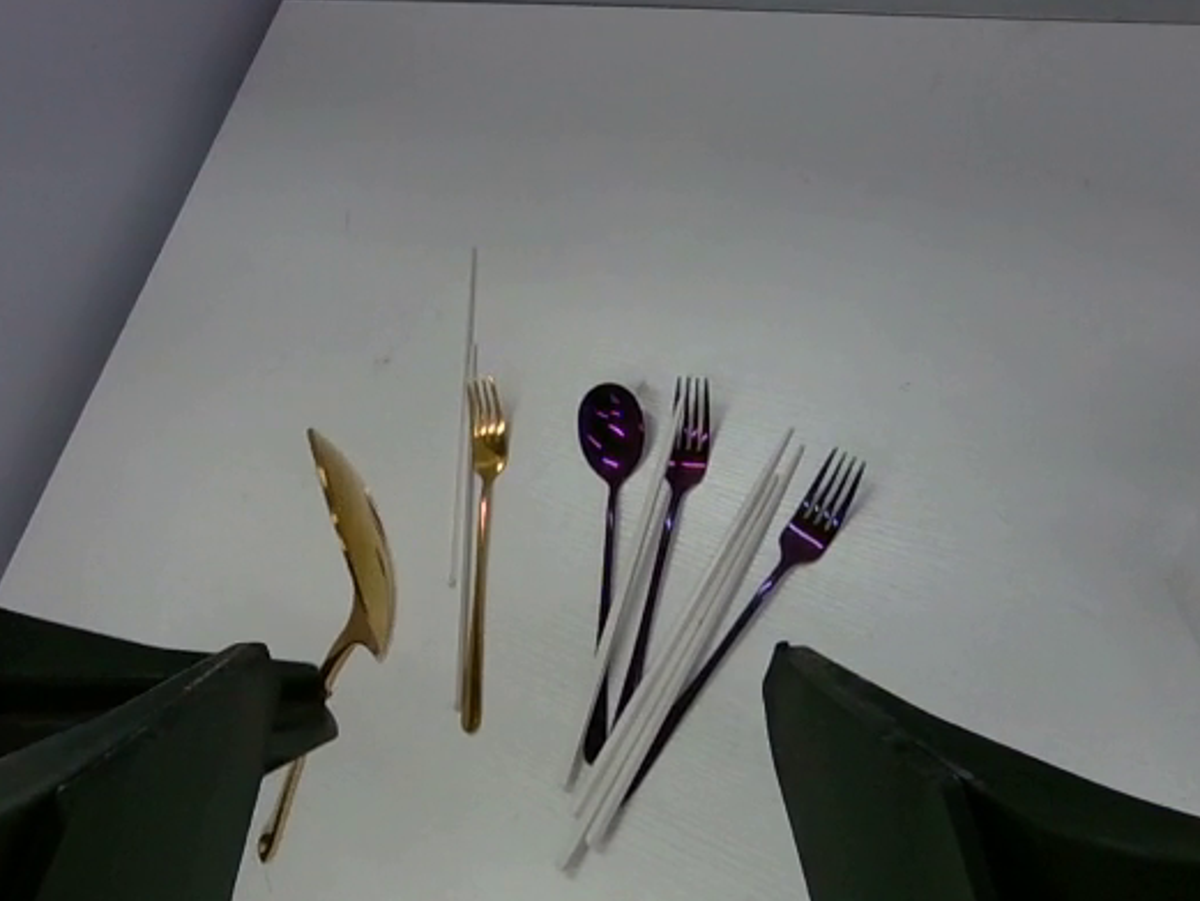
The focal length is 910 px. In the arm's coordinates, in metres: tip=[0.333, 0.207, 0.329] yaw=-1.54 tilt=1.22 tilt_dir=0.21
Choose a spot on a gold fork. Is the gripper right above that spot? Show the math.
Gold fork: at (489, 425)
Where the gripper would land: (826, 778)
Error right in the image ≈ -0.177 m
Error up in the image ≈ 0.218 m
Image right, in the arm's axes = (cos(yaw), sin(yaw)) = (cos(-1.54), sin(-1.54)) = (0.031, -1.000)
Image up, in the arm's axes = (-sin(yaw), cos(yaw)) = (1.000, 0.031)
Move = error right * image right + error up * image up = -0.177 * (0.031, -1.000) + 0.218 * (1.000, 0.031) = (0.213, 0.184) m
New position = tip + move = (0.333, 0.207) + (0.213, 0.184) = (0.546, 0.391) m
Distance to move = sqrt(0.213^2 + 0.184^2) = 0.281 m
Lined up (within 0.02 m)? 0.281 >= 0.02, so no
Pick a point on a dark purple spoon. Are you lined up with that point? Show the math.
Dark purple spoon: at (611, 422)
Where the gripper would land: (826, 778)
Error right in the image ≈ -0.091 m
Error up in the image ≈ 0.193 m
Image right, in the arm's axes = (cos(yaw), sin(yaw)) = (cos(-1.54), sin(-1.54)) = (0.031, -1.000)
Image up, in the arm's axes = (-sin(yaw), cos(yaw)) = (1.000, 0.031)
Move = error right * image right + error up * image up = -0.091 * (0.031, -1.000) + 0.193 * (1.000, 0.031) = (0.190, 0.097) m
New position = tip + move = (0.333, 0.207) + (0.190, 0.097) = (0.523, 0.304) m
Distance to move = sqrt(0.190^2 + 0.097^2) = 0.213 m
Lined up (within 0.02 m)? 0.213 >= 0.02, so no
